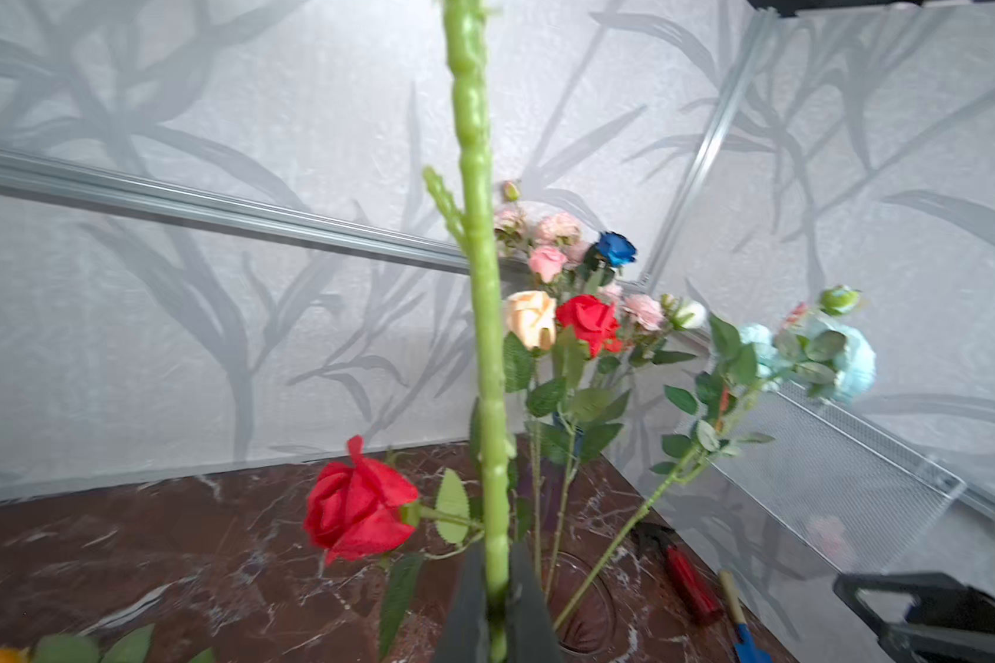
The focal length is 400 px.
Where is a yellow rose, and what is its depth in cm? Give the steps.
Position in the image: (528, 304)
Edges: (530, 348), (531, 290)
Span in the image = √((531 − 530)² + (348 − 290)²) = 58 px
True span ≈ 5.0 cm
Depth = focal length × true span ÷ span in the image = 400 × 5.0 ÷ 58 = 34.5 cm
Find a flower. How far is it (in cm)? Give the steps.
Position in the image: (351, 523)
Edges: (318, 477), (395, 547)
Span in the image = √((395 − 318)² + (547 − 477)²) = 104 px
True span ≈ 5.5 cm
Depth = focal length × true span ÷ span in the image = 400 × 5.5 ÷ 104 = 21.2 cm
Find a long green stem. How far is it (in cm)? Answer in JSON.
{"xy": [465, 15], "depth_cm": 6.4}
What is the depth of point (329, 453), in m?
0.732
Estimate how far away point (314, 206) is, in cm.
55.9
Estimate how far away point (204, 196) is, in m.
0.470
